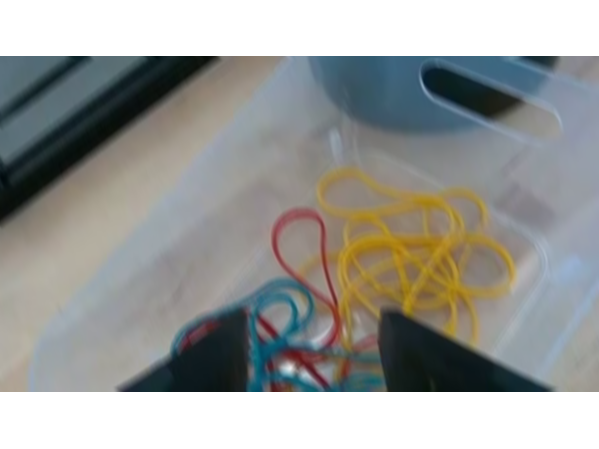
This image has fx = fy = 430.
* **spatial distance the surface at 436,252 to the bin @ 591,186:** 8.8cm
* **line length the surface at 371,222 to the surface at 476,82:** 8.6cm
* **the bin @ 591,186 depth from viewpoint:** 21.7cm
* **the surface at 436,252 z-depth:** 20.1cm
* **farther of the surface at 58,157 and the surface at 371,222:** the surface at 58,157
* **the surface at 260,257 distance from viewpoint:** 22.7cm
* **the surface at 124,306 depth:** 22.8cm
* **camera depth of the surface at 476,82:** 22.0cm
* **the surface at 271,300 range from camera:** 20.8cm
